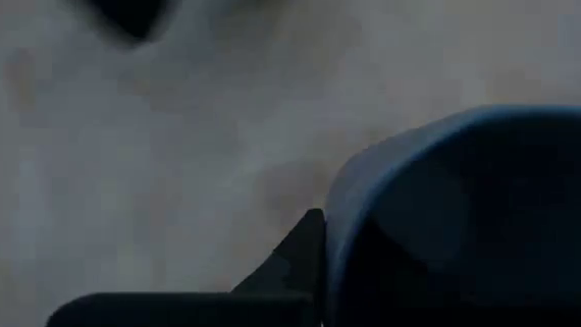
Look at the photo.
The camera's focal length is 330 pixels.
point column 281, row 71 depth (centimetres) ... 23.3
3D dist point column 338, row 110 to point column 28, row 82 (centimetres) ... 21.5
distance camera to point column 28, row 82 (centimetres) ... 23.0
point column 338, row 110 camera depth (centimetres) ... 22.9
